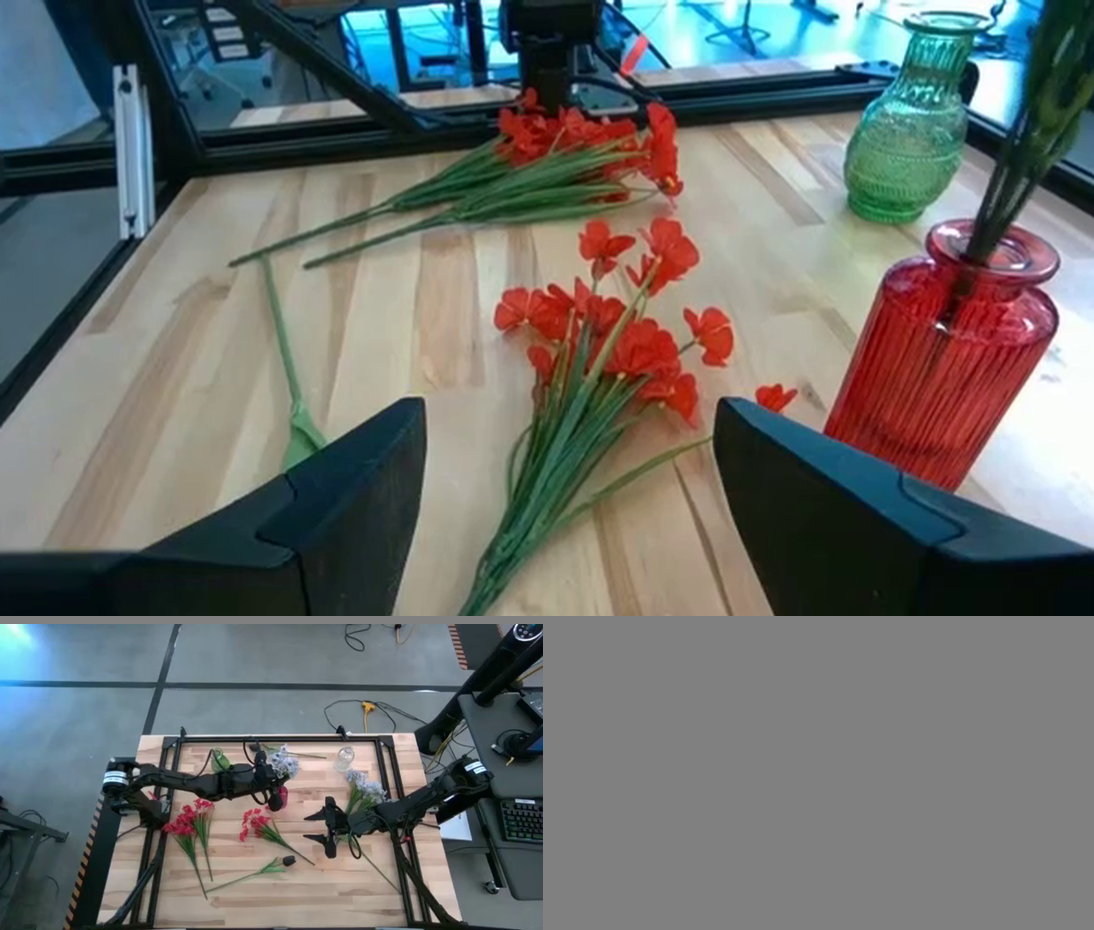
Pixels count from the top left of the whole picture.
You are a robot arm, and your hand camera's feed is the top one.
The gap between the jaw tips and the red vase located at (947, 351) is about 5.9 inches.
